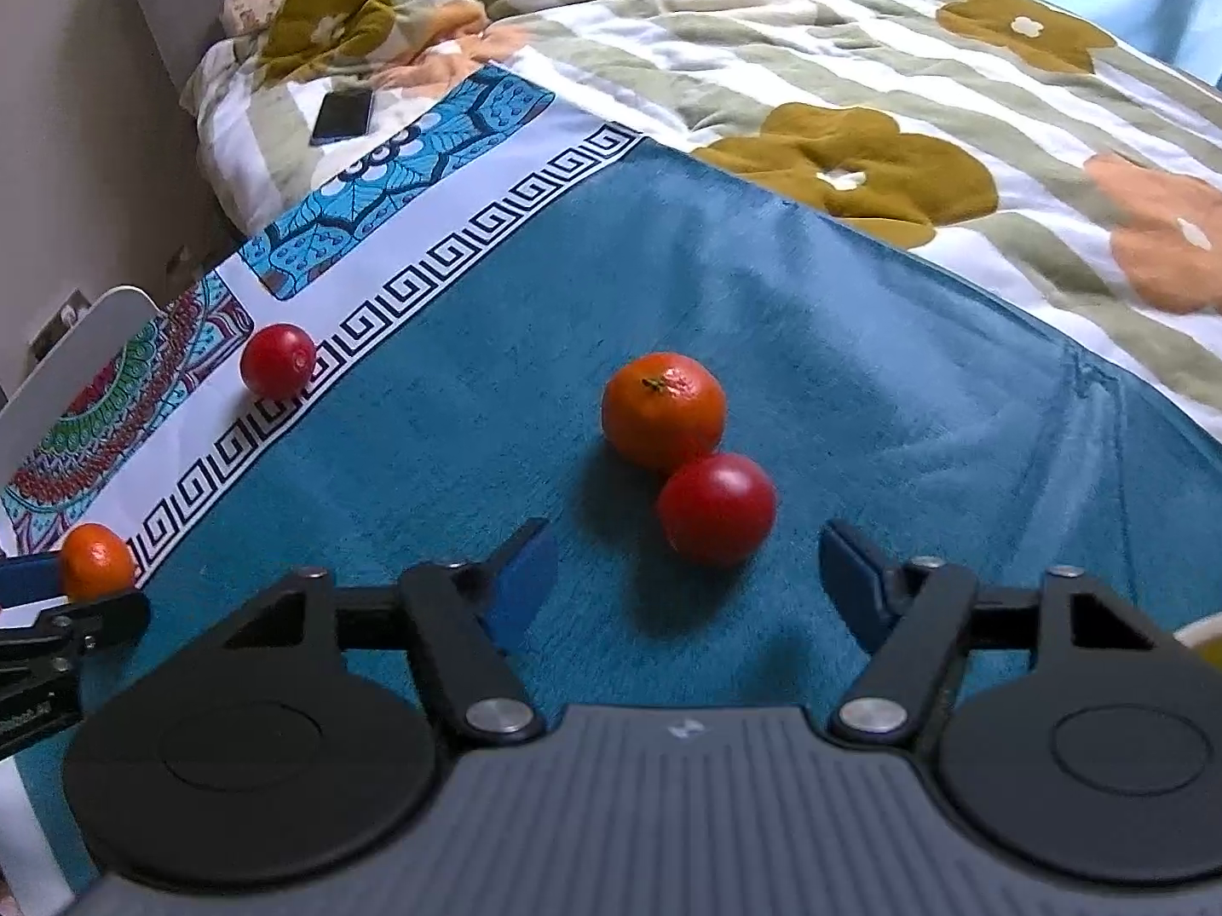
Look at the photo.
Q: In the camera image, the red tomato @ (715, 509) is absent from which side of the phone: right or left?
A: left
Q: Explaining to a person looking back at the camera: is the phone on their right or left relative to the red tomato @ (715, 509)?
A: right
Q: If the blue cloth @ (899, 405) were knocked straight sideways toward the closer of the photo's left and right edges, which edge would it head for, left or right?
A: right
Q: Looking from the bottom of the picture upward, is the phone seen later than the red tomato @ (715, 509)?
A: yes
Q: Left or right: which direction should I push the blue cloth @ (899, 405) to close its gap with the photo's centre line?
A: left
